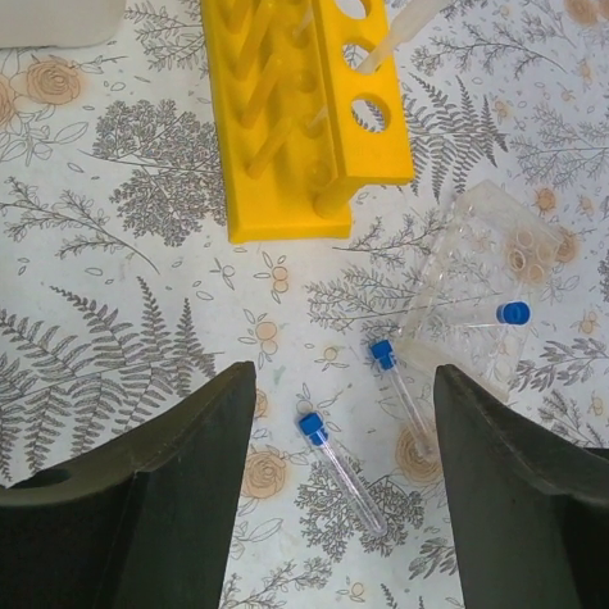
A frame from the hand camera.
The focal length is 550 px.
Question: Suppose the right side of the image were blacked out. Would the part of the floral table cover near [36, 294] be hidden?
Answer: no

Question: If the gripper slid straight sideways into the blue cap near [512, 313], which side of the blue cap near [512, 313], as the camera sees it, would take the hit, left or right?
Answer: left

